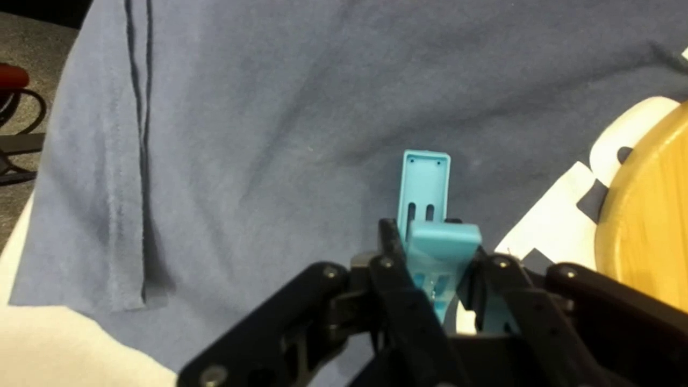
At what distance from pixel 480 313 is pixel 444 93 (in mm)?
103

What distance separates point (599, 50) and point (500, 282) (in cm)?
13.0

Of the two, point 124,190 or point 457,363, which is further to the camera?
point 124,190

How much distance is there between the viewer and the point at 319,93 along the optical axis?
190 mm

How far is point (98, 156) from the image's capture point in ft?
0.657

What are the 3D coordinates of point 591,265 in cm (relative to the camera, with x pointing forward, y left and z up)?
(20.2, -12.6, -3.7)

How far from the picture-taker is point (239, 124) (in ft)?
0.644

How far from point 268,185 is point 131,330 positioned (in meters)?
0.128

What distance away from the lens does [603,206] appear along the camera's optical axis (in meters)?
0.192

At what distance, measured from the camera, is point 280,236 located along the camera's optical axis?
0.209 m

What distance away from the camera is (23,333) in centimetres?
25.2

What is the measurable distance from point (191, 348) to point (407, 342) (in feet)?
0.636

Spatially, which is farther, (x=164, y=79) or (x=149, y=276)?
(x=149, y=276)

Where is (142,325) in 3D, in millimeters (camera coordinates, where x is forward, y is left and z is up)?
(234, 120, -78)

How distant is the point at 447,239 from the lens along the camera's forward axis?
0.443 feet

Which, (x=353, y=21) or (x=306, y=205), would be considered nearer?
(x=353, y=21)

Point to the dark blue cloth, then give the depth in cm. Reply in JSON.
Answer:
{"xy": [269, 135], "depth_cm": 19.6}

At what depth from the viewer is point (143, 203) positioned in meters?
0.209
